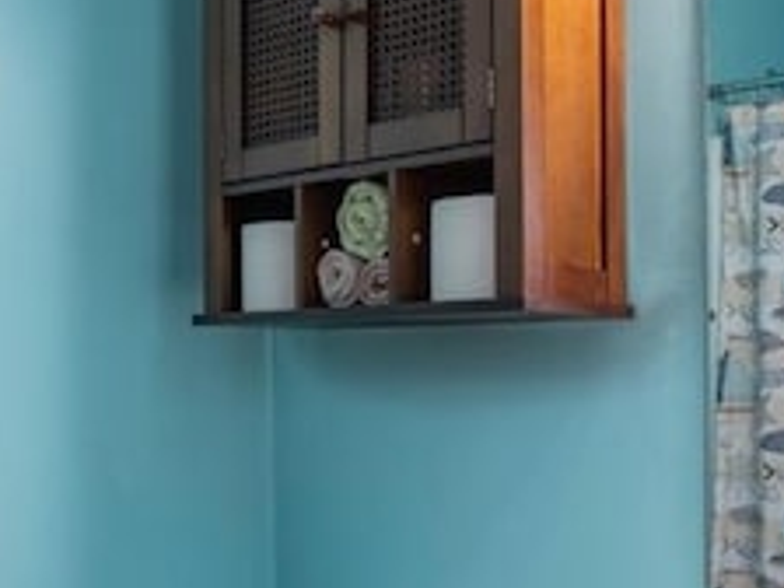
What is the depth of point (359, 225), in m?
1.235
